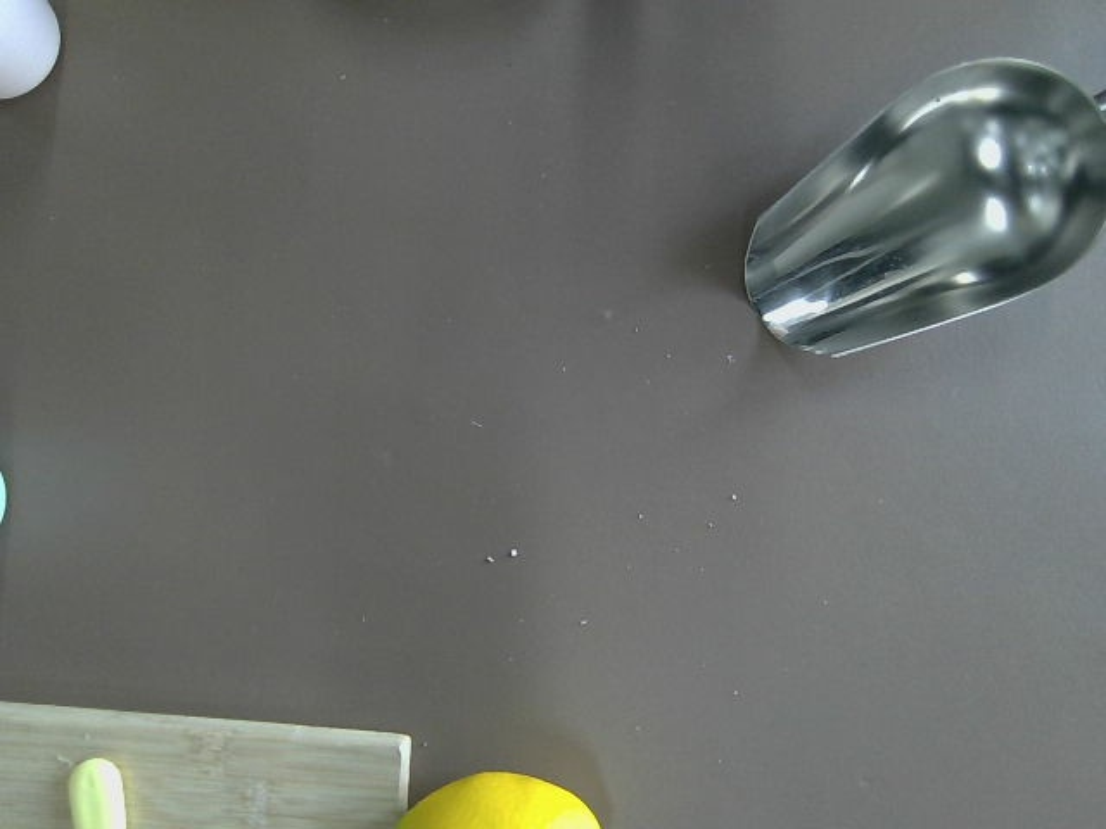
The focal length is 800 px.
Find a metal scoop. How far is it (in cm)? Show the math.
Location: (932, 209)
Edge pixels: (893, 101), (968, 315)
Size in the image = sqrt((968 - 893)**2 + (315 - 101)**2) = 227 px
True size ~ 9.4 cm
Distance from the camera = focal length * true size / size in the image = 800 * 9.4 / 227 = 33.1 cm
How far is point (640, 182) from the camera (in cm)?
37.1
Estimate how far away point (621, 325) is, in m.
0.368
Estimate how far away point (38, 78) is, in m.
0.377
